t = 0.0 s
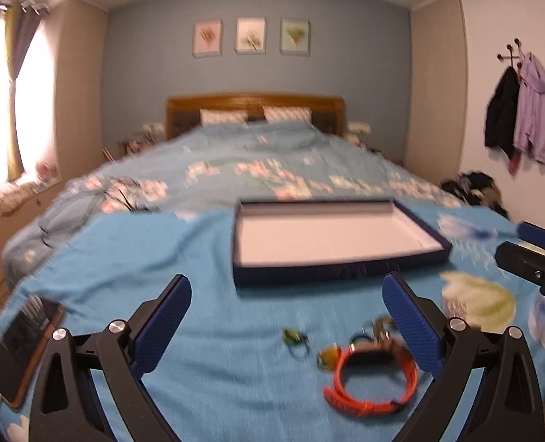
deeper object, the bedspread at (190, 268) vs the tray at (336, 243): the tray
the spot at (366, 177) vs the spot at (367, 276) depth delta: 77 centimeters
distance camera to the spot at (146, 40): 179 centimeters
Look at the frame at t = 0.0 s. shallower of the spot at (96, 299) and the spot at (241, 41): the spot at (96, 299)
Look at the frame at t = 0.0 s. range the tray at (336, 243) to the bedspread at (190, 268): 21 centimeters
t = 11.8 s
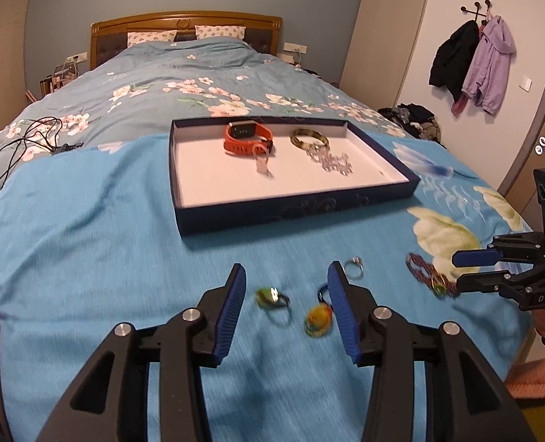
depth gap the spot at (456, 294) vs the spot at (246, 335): 4 centimeters
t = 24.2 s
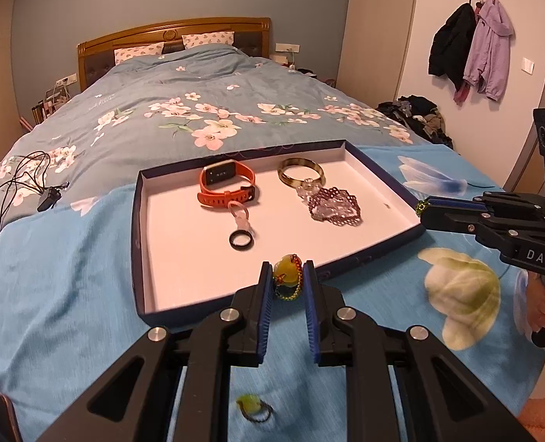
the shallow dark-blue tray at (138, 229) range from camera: 20 centimeters
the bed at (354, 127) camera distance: 70 centimeters
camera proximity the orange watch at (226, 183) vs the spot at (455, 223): the spot at (455, 223)
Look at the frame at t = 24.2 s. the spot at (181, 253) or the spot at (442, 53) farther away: the spot at (442, 53)
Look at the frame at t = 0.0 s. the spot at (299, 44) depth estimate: 194 centimeters
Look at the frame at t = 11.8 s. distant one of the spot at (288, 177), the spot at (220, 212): the spot at (288, 177)
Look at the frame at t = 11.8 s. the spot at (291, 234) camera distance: 22 centimeters
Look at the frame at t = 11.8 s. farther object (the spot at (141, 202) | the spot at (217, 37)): the spot at (217, 37)
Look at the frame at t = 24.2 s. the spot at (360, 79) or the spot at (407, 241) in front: the spot at (407, 241)
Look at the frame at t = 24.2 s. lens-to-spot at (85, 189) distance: 36 centimeters
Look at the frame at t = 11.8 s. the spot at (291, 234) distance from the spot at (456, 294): 18 centimeters
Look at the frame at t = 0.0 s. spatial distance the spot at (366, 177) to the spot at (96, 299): 109 centimeters
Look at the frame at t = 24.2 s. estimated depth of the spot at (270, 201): 27 centimeters
